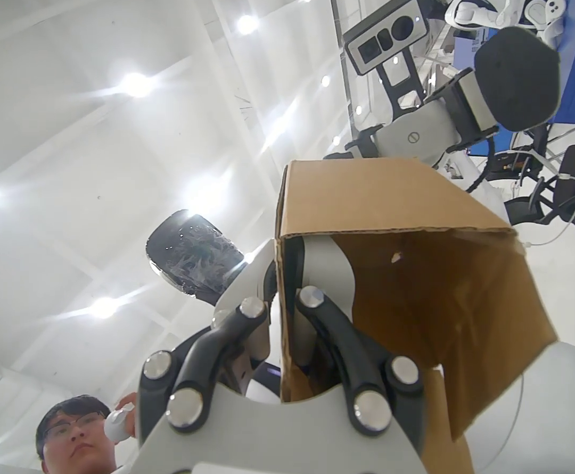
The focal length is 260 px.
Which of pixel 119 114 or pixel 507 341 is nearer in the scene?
pixel 507 341

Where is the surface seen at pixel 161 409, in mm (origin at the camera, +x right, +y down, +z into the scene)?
(-31, 43, 60)

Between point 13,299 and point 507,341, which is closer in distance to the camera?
point 507,341

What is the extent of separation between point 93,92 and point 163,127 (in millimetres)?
826

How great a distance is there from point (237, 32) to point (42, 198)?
131.76 inches

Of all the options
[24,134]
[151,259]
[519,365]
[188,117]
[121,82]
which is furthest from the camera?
[188,117]

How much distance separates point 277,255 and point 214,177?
12.895ft

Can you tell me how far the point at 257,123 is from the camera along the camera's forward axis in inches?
158.43

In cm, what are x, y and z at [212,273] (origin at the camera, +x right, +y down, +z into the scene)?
(-15.2, 7.7, 53.6)

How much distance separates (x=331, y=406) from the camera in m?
0.060

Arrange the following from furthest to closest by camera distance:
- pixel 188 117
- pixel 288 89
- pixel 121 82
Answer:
1. pixel 288 89
2. pixel 188 117
3. pixel 121 82

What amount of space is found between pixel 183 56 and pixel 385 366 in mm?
4061

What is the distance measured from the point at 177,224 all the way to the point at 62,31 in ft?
11.223

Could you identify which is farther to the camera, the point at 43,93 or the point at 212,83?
the point at 212,83

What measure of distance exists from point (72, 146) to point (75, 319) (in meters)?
2.218

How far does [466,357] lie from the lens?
11.8 cm

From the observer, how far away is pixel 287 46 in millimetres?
4007

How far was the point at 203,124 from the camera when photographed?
3471mm

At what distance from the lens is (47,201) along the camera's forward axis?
2596mm

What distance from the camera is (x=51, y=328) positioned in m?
2.954

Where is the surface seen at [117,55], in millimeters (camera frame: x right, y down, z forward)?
(-1922, -2087, 2648)

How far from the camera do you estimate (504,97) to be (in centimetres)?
15.6

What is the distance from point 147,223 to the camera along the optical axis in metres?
3.329
